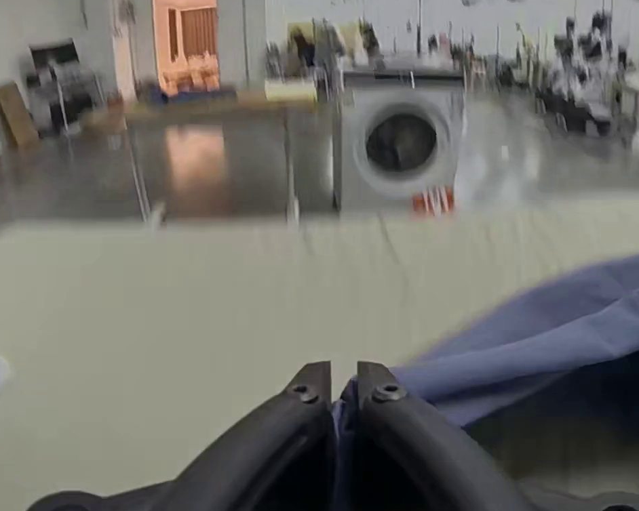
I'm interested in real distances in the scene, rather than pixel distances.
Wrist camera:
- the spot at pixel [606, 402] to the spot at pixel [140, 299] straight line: 69.7cm
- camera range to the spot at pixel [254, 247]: 76.0cm
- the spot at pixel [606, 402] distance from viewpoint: 36.7cm
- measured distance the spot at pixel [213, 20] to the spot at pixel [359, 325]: 647.0cm
